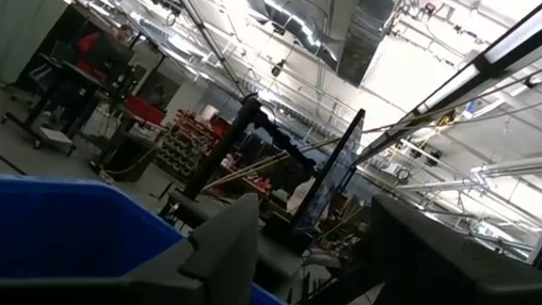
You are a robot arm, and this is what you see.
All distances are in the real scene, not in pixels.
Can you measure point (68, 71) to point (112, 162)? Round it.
1.0 metres
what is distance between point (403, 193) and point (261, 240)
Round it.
4.4 metres
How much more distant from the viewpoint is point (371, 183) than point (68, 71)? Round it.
1.4 metres
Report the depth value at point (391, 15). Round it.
2.5 metres
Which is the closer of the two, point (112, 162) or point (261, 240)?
point (261, 240)
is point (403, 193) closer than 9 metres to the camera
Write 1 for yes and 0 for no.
1
